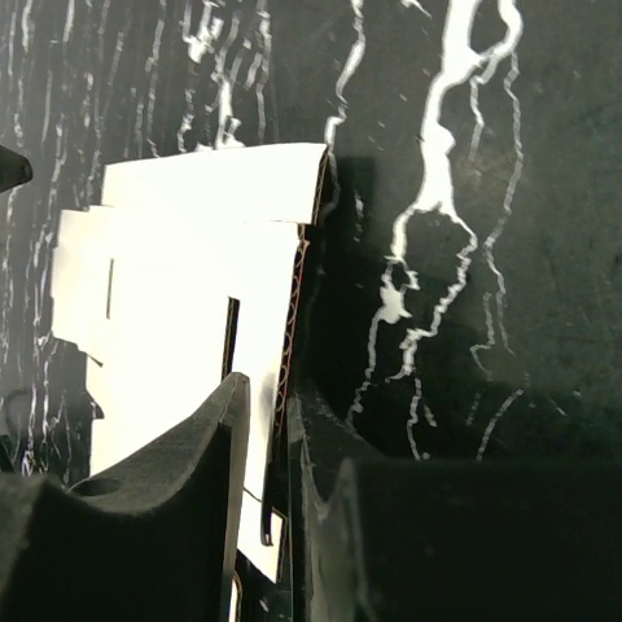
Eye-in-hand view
**How should I move, left or right, to get my gripper in line with the cardboard near (180, 253)?**
left

**Is the cardboard near (180, 253) beyond where the jaws end up after a 160mm advance along their pointing direction?**
no

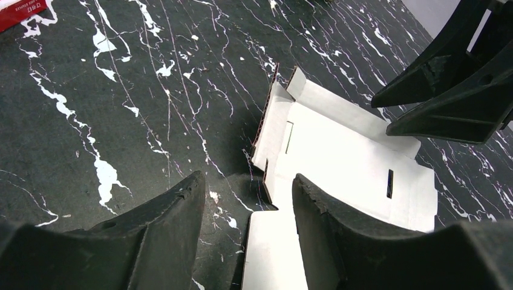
**How should I move, left or right, to get my gripper in line with the cardboard near (321, 140)?**
right

**Is the cardboard near (321, 140) beyond where the jaws end up after a 200mm advance along their pointing direction?**
no

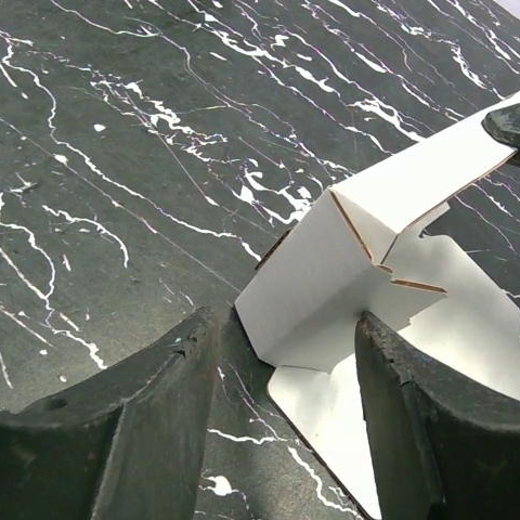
**How should I move, left or right, to get my gripper in line with the paper box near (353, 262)?**
right

